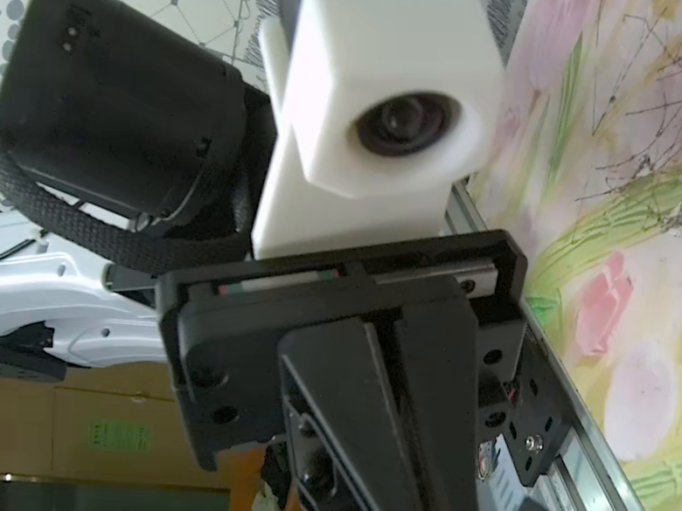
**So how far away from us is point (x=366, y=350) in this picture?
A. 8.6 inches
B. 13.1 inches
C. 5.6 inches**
C

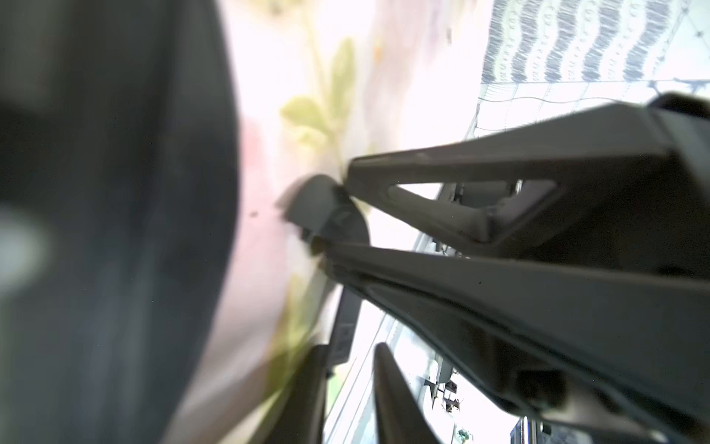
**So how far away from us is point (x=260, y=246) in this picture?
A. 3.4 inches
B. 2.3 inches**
B

